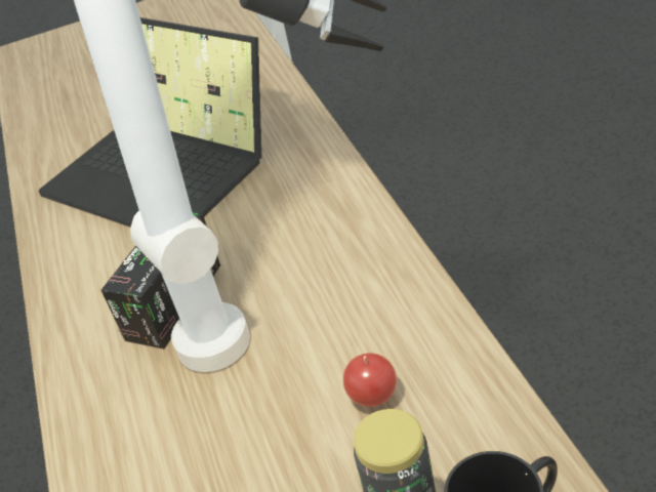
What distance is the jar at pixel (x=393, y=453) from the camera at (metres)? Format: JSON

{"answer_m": 0.82}

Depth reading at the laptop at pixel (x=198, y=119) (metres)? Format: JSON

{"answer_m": 1.46}

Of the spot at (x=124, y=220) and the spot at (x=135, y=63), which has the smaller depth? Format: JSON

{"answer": "spot at (x=135, y=63)"}

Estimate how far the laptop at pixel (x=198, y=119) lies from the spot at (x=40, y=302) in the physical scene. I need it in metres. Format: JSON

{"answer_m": 0.40}

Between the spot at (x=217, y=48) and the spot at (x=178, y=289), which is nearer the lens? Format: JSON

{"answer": "spot at (x=178, y=289)"}

